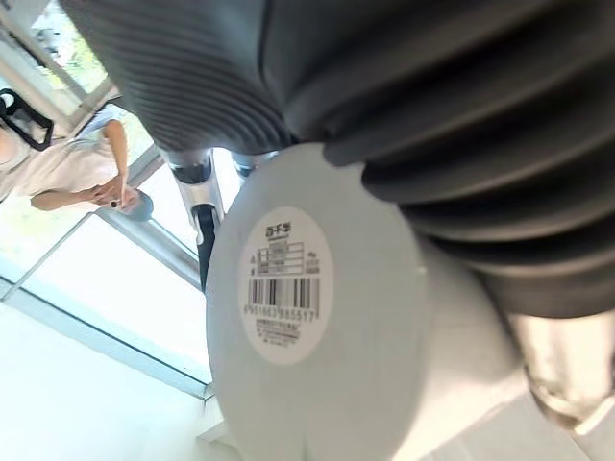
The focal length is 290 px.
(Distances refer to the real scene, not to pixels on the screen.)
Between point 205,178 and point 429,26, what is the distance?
96mm

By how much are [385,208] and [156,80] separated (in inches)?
2.89

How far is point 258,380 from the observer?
82 millimetres

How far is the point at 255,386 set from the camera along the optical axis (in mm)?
83

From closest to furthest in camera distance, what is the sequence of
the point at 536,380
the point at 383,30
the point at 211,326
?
the point at 383,30
the point at 536,380
the point at 211,326

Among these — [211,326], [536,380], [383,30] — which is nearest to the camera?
[383,30]

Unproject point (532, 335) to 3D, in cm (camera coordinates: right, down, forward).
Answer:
(4.8, 2.2, 6.6)

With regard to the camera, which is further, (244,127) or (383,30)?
(244,127)

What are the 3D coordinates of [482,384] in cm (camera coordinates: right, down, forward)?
(3.6, 3.2, 6.3)

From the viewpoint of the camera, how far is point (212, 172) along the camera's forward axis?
0.399ft

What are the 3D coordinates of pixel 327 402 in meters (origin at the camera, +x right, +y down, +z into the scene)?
(0.002, 0.038, 0.067)

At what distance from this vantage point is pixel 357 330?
0.207 ft

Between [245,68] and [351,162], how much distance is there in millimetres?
37

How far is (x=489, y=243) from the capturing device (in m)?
0.06

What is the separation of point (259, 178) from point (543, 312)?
79mm

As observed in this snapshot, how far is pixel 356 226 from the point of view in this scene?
6.7 centimetres

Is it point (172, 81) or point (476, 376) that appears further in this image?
point (172, 81)

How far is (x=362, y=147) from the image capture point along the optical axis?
0.06 meters

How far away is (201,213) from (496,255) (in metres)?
0.11

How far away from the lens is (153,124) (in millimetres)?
96

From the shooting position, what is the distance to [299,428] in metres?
0.07

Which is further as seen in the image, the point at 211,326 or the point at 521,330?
the point at 211,326

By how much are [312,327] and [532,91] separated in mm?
63
